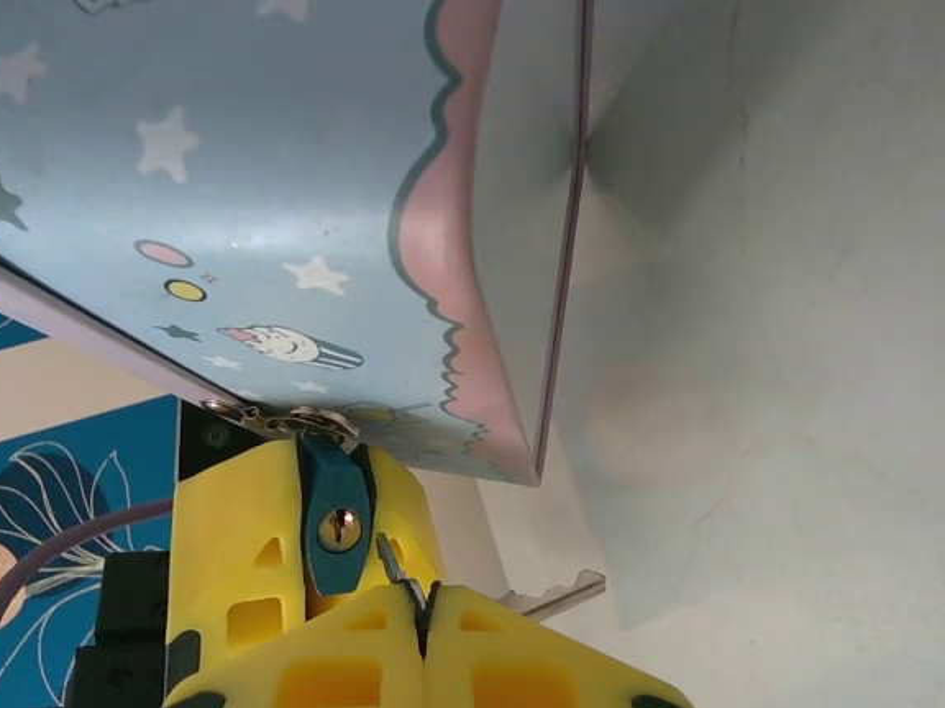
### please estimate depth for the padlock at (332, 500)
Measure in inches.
4.5 inches

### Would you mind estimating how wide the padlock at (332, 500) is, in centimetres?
1.3 centimetres

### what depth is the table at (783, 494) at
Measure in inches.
6.8 inches

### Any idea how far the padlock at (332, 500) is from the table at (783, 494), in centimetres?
12.7 centimetres

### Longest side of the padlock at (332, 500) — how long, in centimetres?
2.9 centimetres

